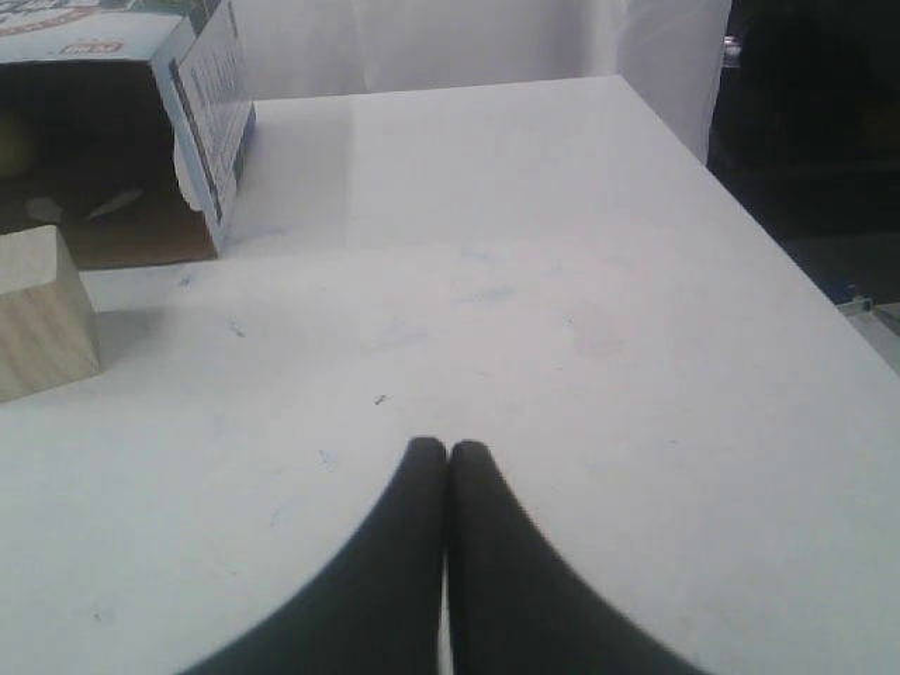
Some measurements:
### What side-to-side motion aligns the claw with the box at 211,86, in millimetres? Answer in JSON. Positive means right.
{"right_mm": -158}

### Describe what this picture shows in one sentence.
A dark two-fingered gripper is held over a scuffed white tabletop, with a wooden block and an open cardboard box at the left.

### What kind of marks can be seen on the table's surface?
The table has scattered small dark scuffs and faint greyish smudges.

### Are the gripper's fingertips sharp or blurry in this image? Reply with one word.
Blurry

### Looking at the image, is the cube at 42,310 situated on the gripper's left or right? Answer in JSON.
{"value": "left"}

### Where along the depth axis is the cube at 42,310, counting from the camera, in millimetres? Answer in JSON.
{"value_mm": 354}

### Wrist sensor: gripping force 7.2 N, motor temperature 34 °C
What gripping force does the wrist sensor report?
The wrist sensor reports a gripping force of 7.2 N.

